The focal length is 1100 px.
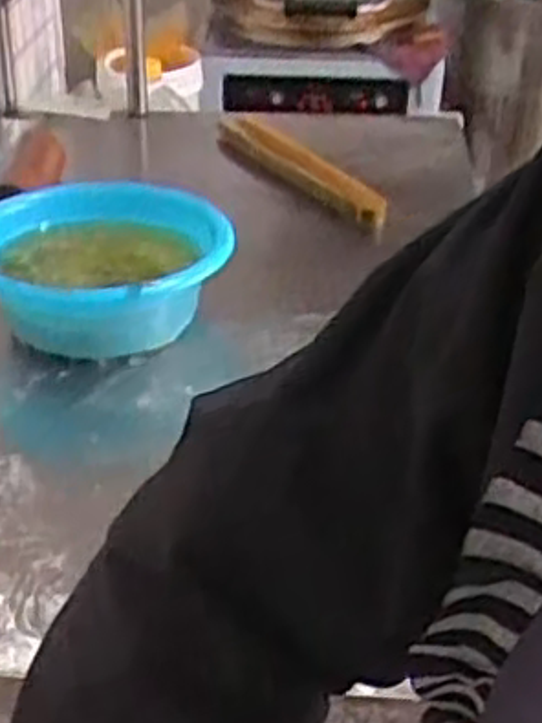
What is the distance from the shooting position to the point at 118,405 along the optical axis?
1.335 metres

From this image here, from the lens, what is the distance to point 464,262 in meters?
0.357

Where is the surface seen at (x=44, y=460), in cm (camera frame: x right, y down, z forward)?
(-25.7, 11.2, 124.0)

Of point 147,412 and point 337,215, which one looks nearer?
point 147,412

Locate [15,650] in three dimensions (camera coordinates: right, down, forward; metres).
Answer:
(-0.228, 0.257, 0.950)

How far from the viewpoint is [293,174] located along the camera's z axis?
198.2cm

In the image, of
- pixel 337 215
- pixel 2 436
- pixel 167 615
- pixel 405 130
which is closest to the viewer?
pixel 167 615

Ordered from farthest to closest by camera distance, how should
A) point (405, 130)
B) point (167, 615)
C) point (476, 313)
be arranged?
point (405, 130) → point (167, 615) → point (476, 313)

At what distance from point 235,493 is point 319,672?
0.240 feet

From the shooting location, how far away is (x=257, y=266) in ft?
6.699

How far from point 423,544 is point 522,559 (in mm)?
62

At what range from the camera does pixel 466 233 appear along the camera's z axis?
1.194 feet

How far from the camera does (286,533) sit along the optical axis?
1.209ft

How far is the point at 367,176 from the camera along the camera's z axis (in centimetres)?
199.6

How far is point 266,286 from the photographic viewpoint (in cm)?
207.1

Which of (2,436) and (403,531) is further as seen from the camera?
(2,436)

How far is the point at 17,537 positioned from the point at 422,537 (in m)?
0.801

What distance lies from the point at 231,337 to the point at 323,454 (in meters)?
1.074

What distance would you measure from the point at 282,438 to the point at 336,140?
1.761 m

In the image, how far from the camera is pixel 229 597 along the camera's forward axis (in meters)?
0.378

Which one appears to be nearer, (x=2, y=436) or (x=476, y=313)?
(x=476, y=313)

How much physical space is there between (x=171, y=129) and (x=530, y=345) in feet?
6.773

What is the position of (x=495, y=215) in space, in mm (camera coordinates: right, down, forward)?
(70, -45, 359)
